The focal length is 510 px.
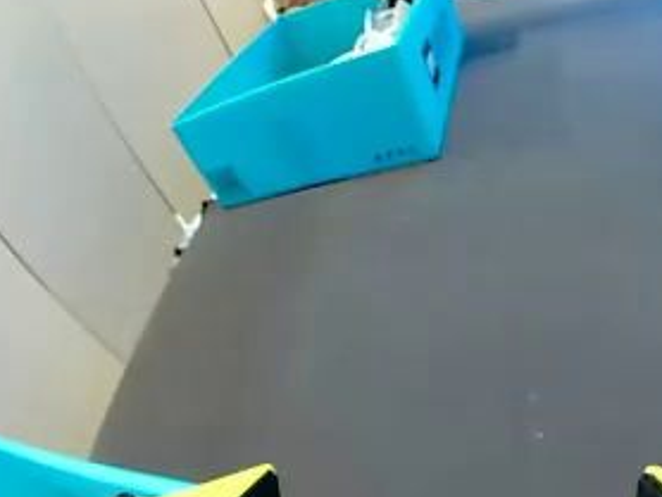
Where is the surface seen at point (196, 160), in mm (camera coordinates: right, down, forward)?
(-173, -110, 617)

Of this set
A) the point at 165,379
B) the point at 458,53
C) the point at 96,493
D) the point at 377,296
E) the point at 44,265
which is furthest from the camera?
the point at 44,265

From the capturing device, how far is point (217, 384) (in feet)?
1.437

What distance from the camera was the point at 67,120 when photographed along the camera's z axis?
165.9 cm

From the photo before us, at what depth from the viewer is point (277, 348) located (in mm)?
432

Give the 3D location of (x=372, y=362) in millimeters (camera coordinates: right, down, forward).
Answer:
(30, 86, 372)

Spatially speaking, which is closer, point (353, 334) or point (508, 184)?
point (353, 334)

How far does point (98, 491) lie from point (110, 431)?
262mm

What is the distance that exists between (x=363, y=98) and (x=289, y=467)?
0.355 m

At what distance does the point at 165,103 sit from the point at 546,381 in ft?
7.222

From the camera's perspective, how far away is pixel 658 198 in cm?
35.2

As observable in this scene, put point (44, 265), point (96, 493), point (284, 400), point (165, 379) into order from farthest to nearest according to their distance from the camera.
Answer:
point (44, 265)
point (165, 379)
point (284, 400)
point (96, 493)

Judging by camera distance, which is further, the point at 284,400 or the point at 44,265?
the point at 44,265

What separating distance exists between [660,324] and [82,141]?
1.911m

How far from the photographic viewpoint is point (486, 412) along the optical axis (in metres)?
0.297

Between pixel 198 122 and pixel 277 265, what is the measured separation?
0.663 ft

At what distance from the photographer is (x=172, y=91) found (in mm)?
2189

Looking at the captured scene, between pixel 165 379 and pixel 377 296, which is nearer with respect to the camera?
pixel 377 296

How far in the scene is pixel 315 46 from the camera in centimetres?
85.1

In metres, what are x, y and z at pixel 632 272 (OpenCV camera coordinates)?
(0.215, 0.015, 0.317)

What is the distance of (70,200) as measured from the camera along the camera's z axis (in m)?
1.601

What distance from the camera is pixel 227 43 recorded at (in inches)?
98.59

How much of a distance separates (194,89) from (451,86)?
1952mm
